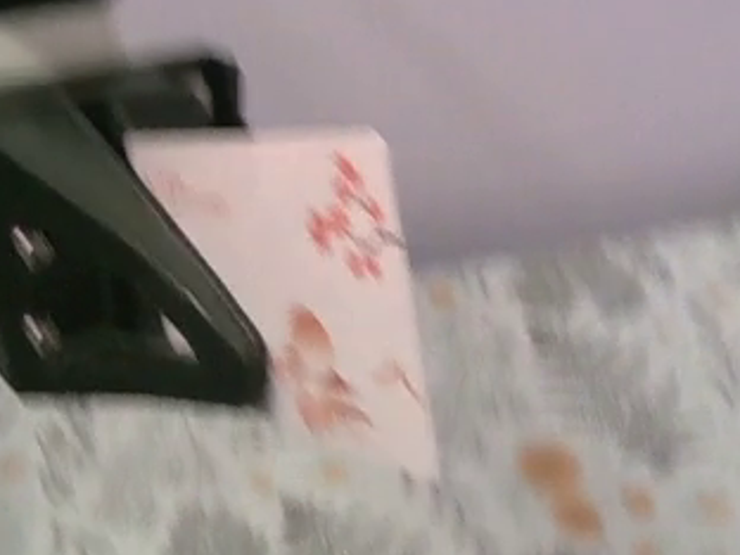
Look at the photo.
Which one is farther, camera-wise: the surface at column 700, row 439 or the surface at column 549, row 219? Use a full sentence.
Of the two, the surface at column 700, row 439 and the surface at column 549, row 219, the farther is the surface at column 549, row 219.
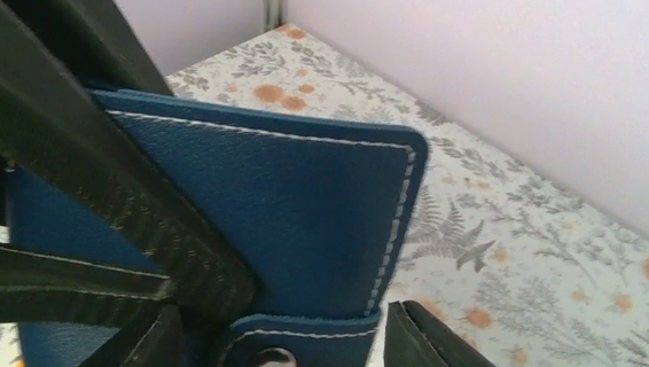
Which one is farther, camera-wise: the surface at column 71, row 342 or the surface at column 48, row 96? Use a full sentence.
Of the two, the surface at column 71, row 342 and the surface at column 48, row 96, the farther is the surface at column 71, row 342.
